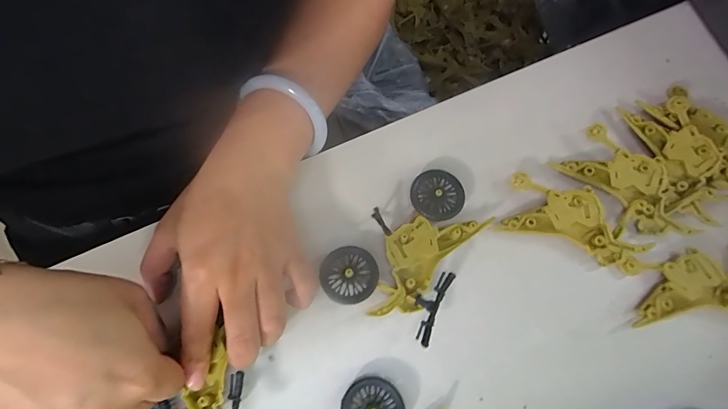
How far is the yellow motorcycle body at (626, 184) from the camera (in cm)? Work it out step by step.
Edge pixels: (589, 126), (695, 232)
Physical size: about 10.6 cm
Size in the image = sqrt((695 - 589)^2 + (232 - 126)^2) = 150 px
Focal length: about 390 px
Distance from the camera = focal length * physical size / size in the image = 390 * 10.6 / 150 = 27.6 cm
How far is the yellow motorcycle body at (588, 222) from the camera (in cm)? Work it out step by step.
Edge pixels: (510, 216), (656, 268)
Physical size: about 10.7 cm
Size in the image = sqrt((656 - 510)^2 + (268 - 216)^2) = 155 px
Distance from the camera = focal length * physical size / size in the image = 390 * 10.7 / 155 = 26.9 cm
